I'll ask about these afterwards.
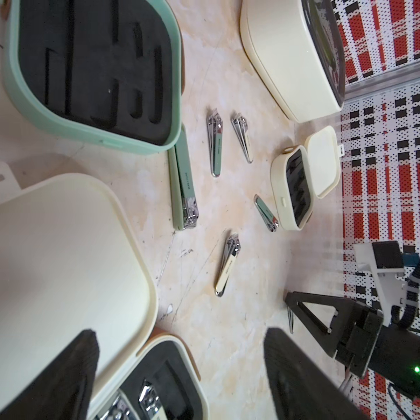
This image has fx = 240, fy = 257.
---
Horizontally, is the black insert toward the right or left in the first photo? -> Left.
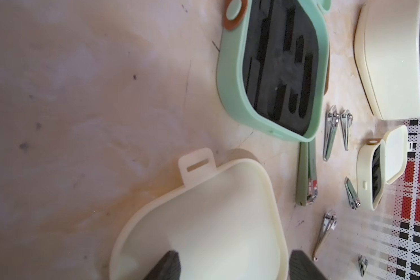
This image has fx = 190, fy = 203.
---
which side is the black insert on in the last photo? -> Right.
